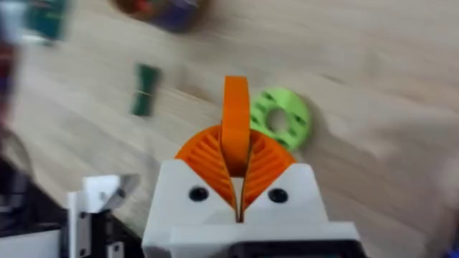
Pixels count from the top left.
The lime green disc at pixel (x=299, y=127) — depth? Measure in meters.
about 0.355 m

